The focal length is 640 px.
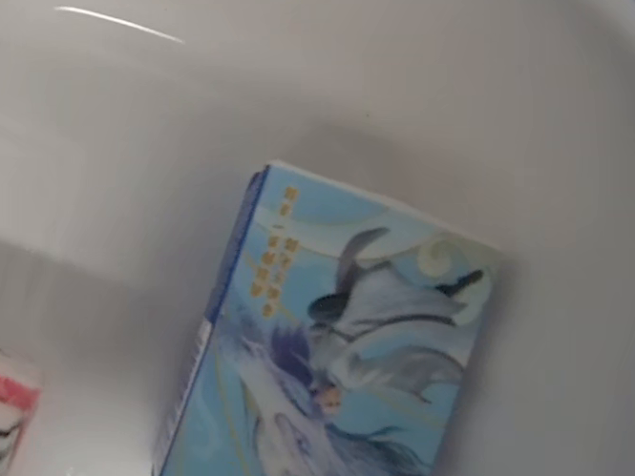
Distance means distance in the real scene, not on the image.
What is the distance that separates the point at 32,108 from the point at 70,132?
0.46 inches

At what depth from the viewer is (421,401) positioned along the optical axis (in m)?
0.156

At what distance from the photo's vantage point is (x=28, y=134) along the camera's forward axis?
154mm

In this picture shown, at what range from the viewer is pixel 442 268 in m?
0.158

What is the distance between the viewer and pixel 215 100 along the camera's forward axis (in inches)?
6.62

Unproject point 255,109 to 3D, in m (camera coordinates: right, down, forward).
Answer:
(-0.017, -0.031, 0.171)

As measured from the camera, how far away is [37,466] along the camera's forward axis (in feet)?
0.510

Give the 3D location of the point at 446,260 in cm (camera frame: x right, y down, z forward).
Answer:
(2.5, 0.4, 15.8)

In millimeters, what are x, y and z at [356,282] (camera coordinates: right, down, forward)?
(7, 9, 152)

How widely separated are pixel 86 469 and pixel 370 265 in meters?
0.086

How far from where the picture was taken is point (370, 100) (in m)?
0.179

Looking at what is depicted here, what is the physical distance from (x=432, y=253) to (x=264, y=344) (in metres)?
0.041

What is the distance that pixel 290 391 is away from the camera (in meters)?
0.147

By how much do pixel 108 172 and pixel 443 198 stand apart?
86 mm

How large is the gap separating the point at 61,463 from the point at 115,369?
0.088ft

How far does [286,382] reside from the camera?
0.147m

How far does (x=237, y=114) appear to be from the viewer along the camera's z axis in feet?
0.557
